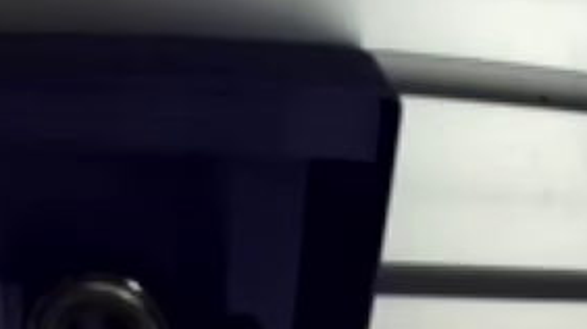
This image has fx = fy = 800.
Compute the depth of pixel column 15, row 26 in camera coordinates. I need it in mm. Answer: 158 mm
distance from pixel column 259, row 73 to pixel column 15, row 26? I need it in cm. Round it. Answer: 5 cm
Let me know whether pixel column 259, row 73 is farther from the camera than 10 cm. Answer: Yes
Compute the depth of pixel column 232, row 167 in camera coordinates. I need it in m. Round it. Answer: 0.17 m
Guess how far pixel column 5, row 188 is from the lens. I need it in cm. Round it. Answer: 16 cm
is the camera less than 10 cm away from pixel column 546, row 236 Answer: No
